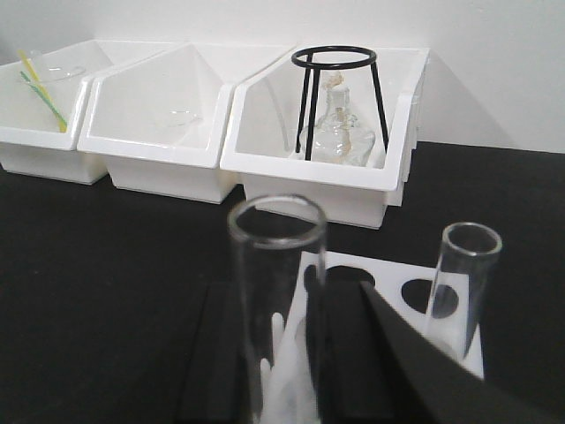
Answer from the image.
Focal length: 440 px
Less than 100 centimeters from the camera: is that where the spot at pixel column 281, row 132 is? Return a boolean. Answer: true
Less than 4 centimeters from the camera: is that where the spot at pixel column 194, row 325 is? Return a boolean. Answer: false
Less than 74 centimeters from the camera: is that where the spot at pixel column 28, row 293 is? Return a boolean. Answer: true
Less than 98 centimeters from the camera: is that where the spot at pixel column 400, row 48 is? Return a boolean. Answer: true
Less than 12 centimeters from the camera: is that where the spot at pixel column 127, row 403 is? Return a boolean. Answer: true
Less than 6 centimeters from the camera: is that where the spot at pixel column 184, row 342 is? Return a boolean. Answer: false
